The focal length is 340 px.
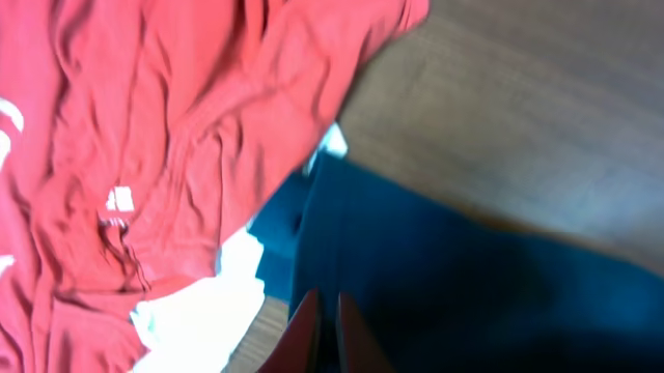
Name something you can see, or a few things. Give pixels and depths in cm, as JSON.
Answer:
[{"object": "dark-blue T-shirt", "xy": [468, 290], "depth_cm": 25.7}]

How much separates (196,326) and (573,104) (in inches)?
13.18

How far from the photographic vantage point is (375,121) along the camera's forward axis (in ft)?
0.796

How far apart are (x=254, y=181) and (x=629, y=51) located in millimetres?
280

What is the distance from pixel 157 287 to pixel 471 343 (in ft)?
0.795

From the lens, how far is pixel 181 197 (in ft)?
0.779

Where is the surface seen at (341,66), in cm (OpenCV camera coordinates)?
(0.6, -7.6, 21.1)

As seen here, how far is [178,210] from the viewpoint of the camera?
0.239 metres

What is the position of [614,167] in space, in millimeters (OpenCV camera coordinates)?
(216, -15, 254)

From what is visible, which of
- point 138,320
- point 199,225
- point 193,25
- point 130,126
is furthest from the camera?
point 138,320

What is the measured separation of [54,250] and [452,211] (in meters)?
0.291

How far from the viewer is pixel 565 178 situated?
0.256 m

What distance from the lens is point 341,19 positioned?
204 mm

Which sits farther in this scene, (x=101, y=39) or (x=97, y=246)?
(x=97, y=246)

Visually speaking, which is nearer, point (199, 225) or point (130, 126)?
point (130, 126)

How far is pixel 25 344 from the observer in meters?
0.254

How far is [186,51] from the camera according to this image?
19.9 centimetres

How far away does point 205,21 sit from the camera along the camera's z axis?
192 mm
